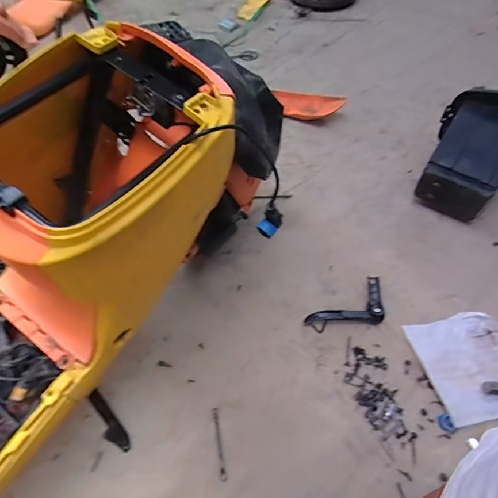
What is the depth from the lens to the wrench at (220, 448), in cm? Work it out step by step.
Opposite edges: (215, 407), (223, 481)
Real span parallel to the image plane ≈ 15.9 cm
Span in the image = √((223 - 215)² + (481 - 407)²) = 74 px
Focal length ≈ 380 px
Distance = focal length · real span / span in the image = 380 · 15.9 / 74 = 81.6 cm
